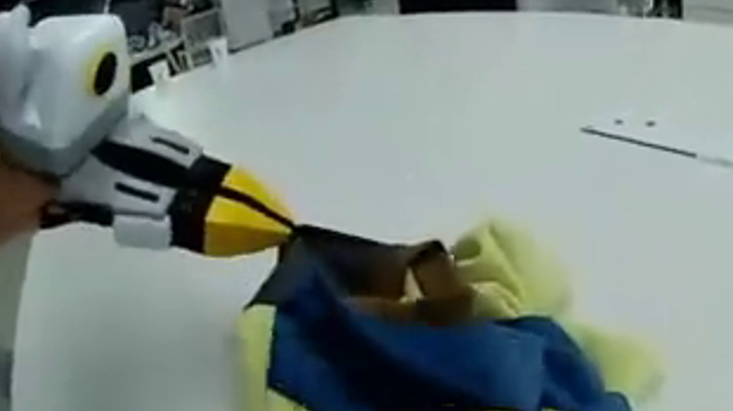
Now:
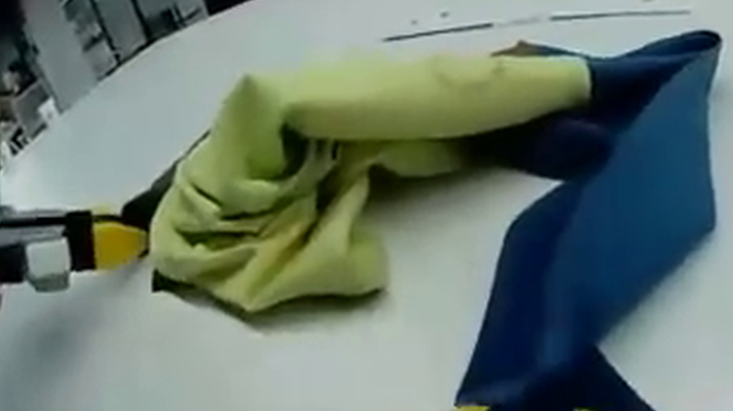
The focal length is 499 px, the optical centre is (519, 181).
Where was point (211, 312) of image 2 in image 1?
hidden
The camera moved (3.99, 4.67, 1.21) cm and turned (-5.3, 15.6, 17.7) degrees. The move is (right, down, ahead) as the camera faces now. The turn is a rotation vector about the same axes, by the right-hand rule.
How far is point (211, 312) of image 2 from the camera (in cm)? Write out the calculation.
In image 1: hidden, so can't triangulate
Depth by eye: about 20.2 cm
